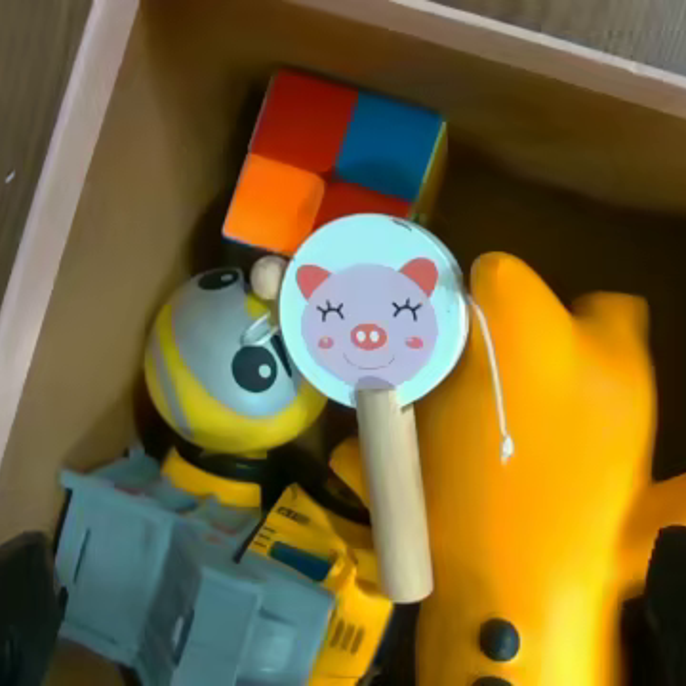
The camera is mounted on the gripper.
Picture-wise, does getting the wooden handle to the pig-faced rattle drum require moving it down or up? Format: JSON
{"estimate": "up"}
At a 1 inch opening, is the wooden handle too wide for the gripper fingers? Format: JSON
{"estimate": false}
